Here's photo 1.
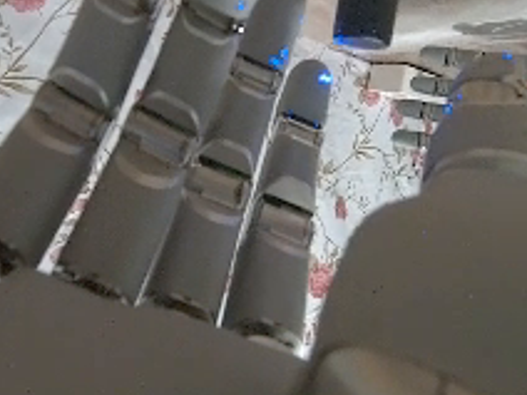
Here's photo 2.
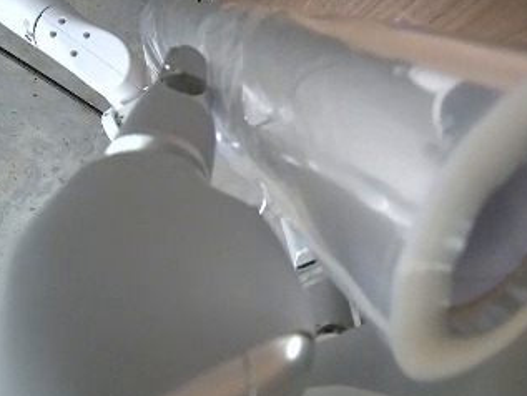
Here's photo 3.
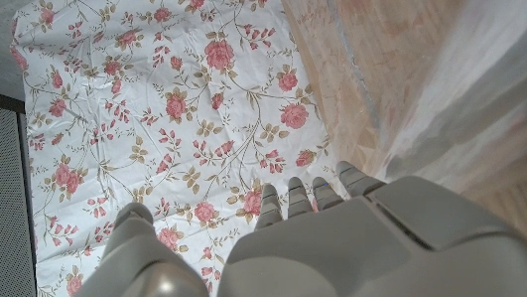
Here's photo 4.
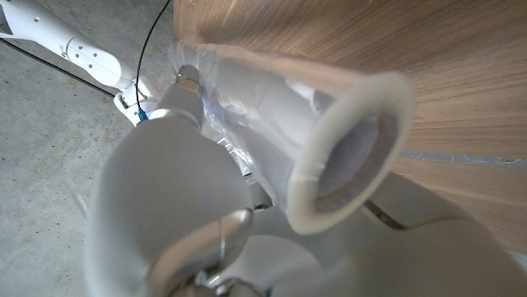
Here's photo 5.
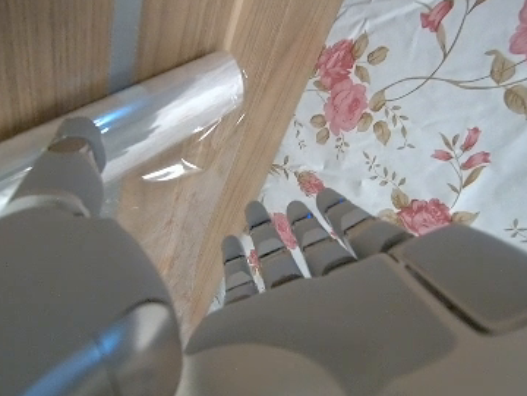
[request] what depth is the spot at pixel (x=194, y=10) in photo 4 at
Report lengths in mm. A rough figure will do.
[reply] ~374 millimeters
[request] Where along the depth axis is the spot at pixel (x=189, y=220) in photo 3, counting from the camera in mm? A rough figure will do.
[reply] ~544 millimeters
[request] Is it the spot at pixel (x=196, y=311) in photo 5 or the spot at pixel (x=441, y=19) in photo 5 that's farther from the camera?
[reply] The spot at pixel (x=196, y=311) in photo 5
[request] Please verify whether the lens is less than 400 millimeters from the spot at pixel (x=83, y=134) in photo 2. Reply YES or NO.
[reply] NO
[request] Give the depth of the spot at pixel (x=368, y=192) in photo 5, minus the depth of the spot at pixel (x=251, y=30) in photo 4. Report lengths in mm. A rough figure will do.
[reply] 105 millimeters
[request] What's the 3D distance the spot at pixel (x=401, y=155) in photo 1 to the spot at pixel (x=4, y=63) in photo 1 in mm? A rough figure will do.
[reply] ~730 millimeters
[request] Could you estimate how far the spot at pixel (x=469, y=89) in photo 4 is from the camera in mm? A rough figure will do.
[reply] ~194 millimeters
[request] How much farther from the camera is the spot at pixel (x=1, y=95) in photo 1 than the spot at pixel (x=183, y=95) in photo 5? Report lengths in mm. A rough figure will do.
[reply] 382 millimeters
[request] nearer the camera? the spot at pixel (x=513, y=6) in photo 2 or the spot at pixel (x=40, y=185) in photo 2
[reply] The spot at pixel (x=513, y=6) in photo 2
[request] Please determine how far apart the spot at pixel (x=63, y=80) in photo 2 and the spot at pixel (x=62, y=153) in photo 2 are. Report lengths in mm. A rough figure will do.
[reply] ~137 millimeters
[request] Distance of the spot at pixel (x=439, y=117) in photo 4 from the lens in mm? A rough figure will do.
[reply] ~237 millimeters
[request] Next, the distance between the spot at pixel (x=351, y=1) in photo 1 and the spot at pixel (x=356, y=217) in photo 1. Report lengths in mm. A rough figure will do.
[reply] ~877 millimeters
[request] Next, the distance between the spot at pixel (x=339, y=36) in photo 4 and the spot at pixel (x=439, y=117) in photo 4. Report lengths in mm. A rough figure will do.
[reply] ~162 millimeters
